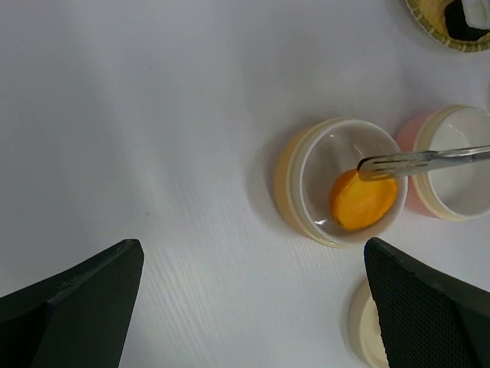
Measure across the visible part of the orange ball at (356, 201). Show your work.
Actual size ≈ 5.7 cm
Edges: (329, 194), (390, 210)
Size in pixels = sqrt((390 - 329)^2 + (210 - 194)^2) = 63 px
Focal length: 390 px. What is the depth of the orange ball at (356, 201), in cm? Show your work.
Depth = focal length * actual size / size in pixels = 390 * 5.7 / 63 = 35.3 cm
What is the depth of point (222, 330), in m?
0.359
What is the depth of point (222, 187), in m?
0.352
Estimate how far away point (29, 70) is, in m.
0.298
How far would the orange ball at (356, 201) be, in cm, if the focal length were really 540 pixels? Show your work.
Depth = focal length * actual size / size in pixels = 540 * 5.7 / 63 = 48.9 cm
